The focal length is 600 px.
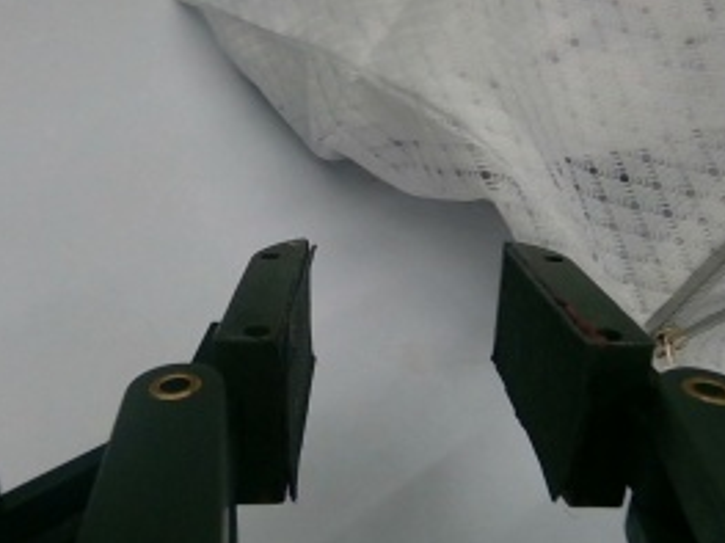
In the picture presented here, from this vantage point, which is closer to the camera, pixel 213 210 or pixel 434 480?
pixel 434 480

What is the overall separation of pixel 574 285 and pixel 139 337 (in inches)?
4.62

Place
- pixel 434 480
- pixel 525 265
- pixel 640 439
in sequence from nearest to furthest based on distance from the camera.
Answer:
1. pixel 640 439
2. pixel 525 265
3. pixel 434 480

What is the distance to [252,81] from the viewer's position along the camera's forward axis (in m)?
0.221

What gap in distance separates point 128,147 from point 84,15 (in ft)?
0.358

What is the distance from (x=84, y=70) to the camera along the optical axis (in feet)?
0.805

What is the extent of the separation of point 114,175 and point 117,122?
0.031 metres

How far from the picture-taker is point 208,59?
9.89 inches

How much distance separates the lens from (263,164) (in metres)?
0.207

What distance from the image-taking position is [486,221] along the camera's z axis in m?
0.191

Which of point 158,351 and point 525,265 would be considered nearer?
point 525,265

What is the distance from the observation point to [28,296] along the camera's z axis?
169 millimetres

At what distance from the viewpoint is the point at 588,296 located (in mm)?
85

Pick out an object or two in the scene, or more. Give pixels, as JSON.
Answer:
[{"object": "bag", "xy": [646, 84]}]

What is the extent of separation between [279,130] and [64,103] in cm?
8.8

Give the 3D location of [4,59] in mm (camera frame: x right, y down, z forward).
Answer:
(-154, -91, 250)

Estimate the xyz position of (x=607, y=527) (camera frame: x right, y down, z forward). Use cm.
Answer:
(5.3, 5.6, 13.1)

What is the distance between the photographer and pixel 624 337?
0.075m
